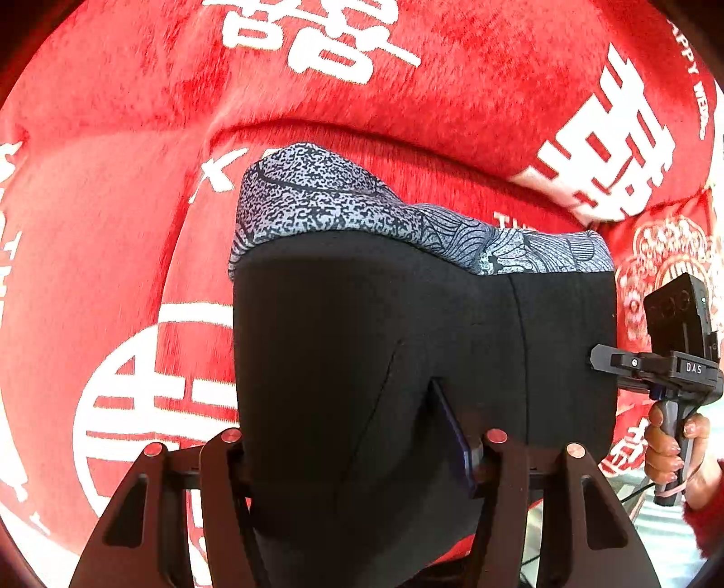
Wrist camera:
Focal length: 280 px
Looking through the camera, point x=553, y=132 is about 20.7 centimeters away.
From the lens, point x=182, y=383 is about 17.0 centimeters away.
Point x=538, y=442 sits 14.7 centimeters from the camera.
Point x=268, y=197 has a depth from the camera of 10.4 centimeters.
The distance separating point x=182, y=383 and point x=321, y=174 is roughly 17.3 centimeters.
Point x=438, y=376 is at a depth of 12.2 centimeters.
